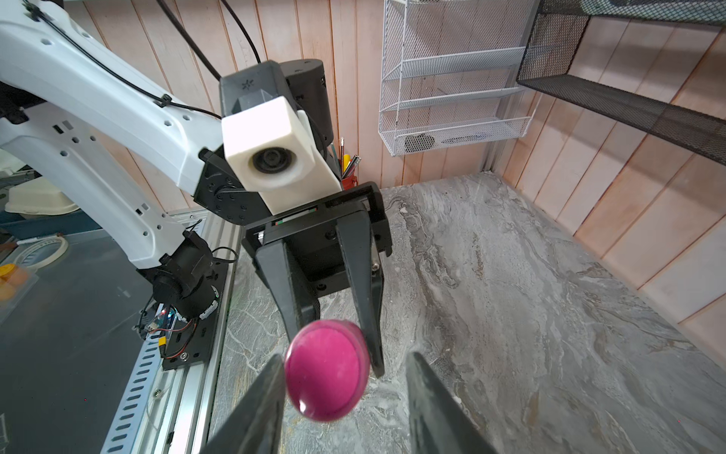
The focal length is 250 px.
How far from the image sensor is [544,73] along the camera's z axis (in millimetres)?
498

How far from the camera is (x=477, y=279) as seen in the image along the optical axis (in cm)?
48.2

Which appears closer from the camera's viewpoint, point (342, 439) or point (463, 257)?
point (342, 439)

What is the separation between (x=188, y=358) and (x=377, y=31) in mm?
683

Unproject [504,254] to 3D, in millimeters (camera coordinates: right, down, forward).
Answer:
(321, 58, 520)

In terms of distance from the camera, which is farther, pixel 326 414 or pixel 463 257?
pixel 463 257

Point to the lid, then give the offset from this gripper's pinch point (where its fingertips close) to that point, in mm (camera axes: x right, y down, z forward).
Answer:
(326, 369), offset (-9, 0, -1)

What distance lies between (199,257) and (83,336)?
0.910 feet

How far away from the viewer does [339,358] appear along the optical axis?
9.6 centimetres

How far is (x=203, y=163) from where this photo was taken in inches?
9.38

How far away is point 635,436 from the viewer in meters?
0.306

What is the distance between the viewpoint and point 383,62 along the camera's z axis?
1.804ft

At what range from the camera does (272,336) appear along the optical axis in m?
0.423

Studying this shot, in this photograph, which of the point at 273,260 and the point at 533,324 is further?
the point at 533,324

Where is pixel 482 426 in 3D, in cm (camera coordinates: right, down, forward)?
(17.0, 23.9, 32.1)

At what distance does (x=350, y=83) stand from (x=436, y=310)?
502mm

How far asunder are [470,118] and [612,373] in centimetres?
56.4

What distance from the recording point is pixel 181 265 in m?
0.361
